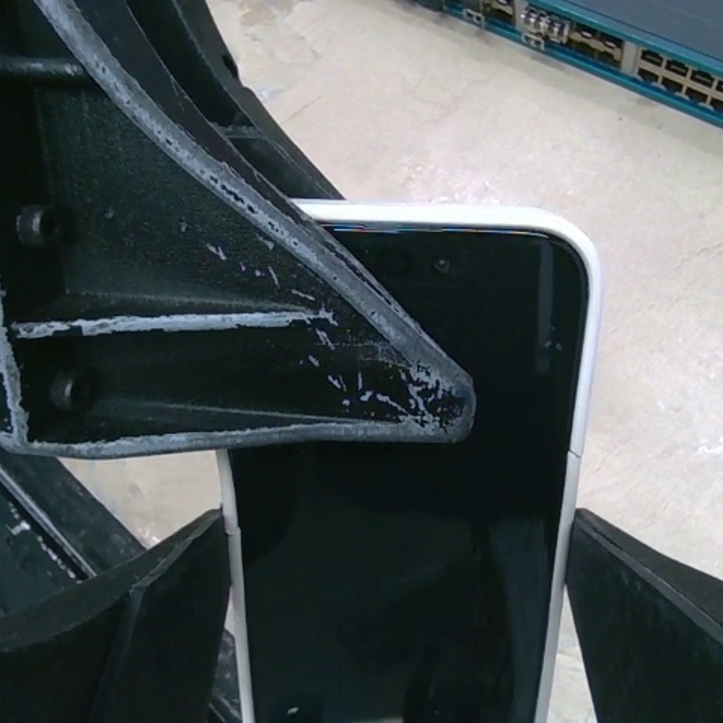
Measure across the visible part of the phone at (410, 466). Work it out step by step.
Real size ≈ 7.2 cm
Edge pixels: (219, 457), (577, 474)
Size in the image = sqrt((577 - 219)^2 + (474 - 457)^2) = 358 px
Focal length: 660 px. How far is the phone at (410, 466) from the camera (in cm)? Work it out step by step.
Distance = focal length * real size / size in the image = 660 * 7.2 / 358 = 13.3 cm
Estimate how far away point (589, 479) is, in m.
0.32
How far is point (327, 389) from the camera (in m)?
0.12
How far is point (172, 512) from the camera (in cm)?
35.9
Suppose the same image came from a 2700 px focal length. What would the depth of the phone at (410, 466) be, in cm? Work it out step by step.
Distance = focal length * real size / size in the image = 2700 * 7.2 / 358 = 54.3 cm
